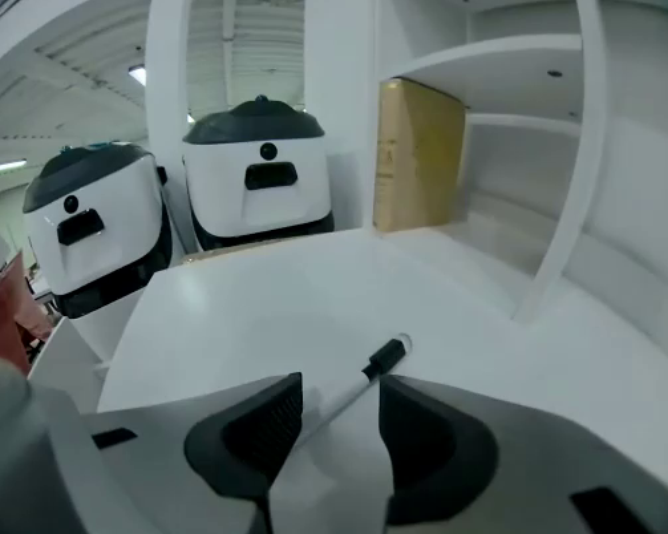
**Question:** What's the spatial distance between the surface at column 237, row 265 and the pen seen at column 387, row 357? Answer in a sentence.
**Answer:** The segment joining the surface at column 237, row 265 and the pen seen at column 387, row 357 has a length of 0.229 m.

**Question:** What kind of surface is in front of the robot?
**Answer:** A smooth white tabletop

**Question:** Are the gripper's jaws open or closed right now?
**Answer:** They are open.

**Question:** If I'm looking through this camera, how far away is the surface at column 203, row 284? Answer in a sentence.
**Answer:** Looking through the camera, the surface at column 203, row 284 is about 0.224 m away.

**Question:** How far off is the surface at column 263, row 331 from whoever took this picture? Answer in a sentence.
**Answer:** The distance from the camera to the surface at column 263, row 331 is 0.162 m.

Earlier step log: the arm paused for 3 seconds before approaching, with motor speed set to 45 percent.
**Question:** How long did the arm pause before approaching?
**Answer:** The arm paused for 3 seconds before approaching.

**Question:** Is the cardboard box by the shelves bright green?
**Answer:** No, the box by the shelves is brown.

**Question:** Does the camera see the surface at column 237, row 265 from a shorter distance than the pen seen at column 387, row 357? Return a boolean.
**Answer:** false

